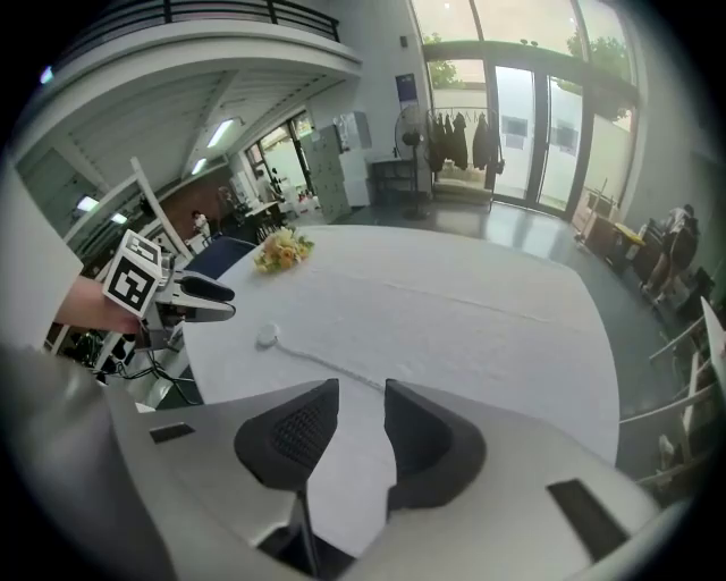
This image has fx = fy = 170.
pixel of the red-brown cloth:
Not in view.
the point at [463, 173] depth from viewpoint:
246.1 centimeters.
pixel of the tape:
[268, 335]
